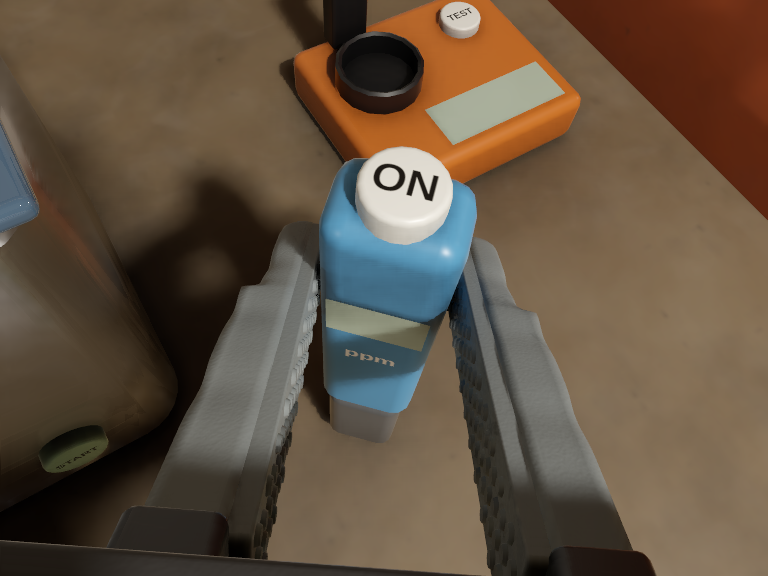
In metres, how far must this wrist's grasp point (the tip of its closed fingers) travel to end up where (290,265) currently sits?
0.036

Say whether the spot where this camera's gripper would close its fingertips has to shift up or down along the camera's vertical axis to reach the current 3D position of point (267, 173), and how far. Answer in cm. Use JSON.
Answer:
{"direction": "up", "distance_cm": 5.1}

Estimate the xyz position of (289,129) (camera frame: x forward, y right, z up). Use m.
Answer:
(0.338, -0.051, 0.085)

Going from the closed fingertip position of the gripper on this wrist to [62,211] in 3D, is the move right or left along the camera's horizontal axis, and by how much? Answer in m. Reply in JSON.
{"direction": "left", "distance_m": 0.085}

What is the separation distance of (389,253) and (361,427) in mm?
134

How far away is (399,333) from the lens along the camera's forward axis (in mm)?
146

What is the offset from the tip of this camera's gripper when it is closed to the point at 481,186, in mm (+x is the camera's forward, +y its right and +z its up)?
(161, 50, 45)

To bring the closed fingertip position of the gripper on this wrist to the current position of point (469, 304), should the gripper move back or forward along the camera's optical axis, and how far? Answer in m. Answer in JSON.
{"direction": "back", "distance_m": 0.035}

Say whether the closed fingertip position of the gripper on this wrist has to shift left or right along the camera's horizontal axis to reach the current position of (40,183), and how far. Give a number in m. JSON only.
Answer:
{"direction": "left", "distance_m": 0.083}

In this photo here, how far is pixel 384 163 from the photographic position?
0.380 ft

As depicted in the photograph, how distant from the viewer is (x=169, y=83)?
347mm

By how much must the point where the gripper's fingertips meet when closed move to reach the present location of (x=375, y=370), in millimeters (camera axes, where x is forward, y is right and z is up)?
(6, -3, -31)

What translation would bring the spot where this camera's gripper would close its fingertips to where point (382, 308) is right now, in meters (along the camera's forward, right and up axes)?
(-0.030, -0.001, -0.012)

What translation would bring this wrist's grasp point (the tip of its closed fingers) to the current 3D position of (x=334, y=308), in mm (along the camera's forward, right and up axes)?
(-26, -12, -13)

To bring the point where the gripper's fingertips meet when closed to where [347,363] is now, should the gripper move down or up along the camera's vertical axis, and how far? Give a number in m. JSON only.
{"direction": "down", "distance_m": 0.029}

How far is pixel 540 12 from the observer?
15.42 inches

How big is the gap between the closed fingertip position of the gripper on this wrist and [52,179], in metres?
0.100

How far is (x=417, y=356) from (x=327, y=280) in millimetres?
38

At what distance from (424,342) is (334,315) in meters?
0.023

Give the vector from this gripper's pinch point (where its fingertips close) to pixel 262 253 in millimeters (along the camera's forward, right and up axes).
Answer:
(135, -60, 9)
